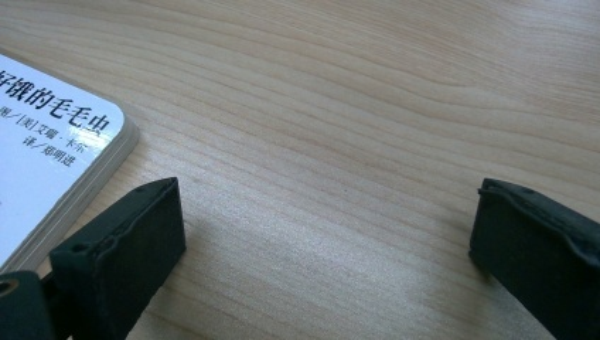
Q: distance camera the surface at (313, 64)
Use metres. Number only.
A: 0.131
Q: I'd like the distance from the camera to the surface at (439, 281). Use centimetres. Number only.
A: 9.2
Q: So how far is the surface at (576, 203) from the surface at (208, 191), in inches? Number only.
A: 4.9
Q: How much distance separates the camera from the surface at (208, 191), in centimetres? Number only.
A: 10.5
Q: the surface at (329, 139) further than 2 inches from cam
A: Yes.
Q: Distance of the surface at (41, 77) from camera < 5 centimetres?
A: No.
